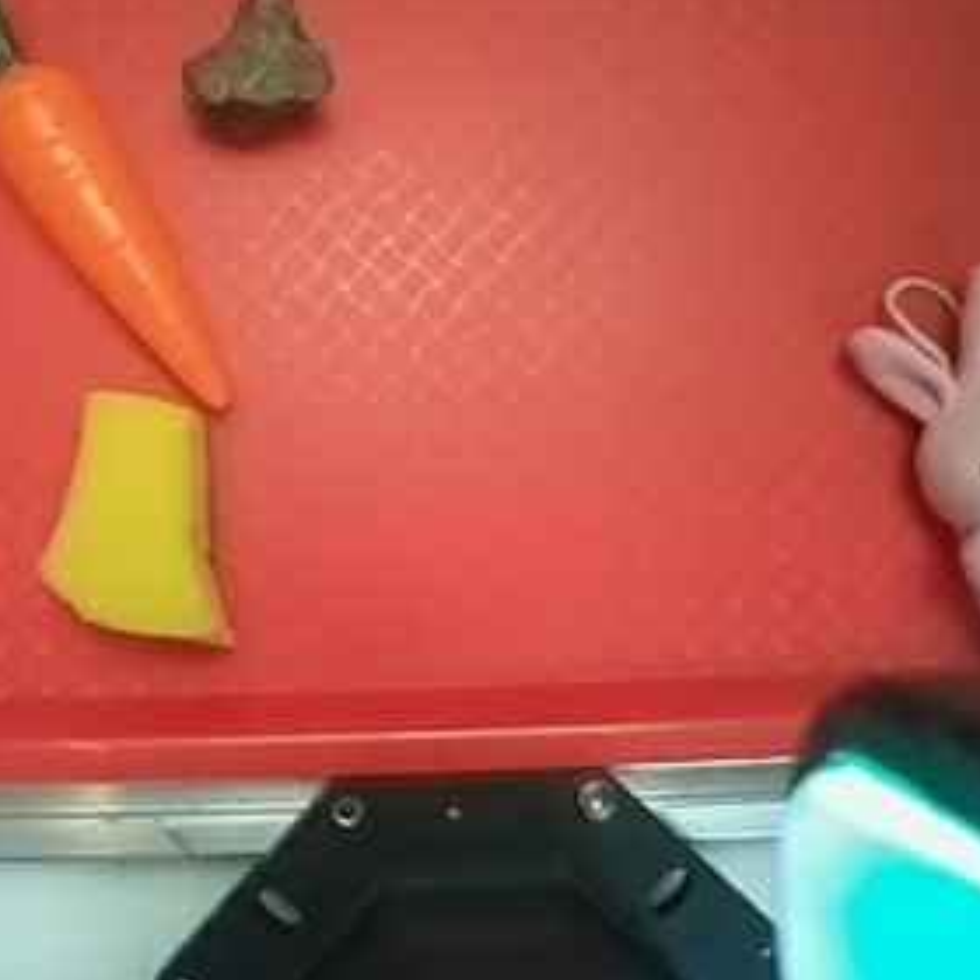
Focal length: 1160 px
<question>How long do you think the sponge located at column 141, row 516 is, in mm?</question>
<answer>55 millimetres</answer>
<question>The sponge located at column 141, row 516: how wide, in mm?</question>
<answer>34 millimetres</answer>
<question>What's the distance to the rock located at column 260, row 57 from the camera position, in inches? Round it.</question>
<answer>11 inches</answer>
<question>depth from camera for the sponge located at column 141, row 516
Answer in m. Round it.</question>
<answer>0.26 metres</answer>
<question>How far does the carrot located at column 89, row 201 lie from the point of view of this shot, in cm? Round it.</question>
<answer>28 centimetres</answer>
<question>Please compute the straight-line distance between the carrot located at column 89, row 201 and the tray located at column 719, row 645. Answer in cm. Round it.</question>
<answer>19 centimetres</answer>
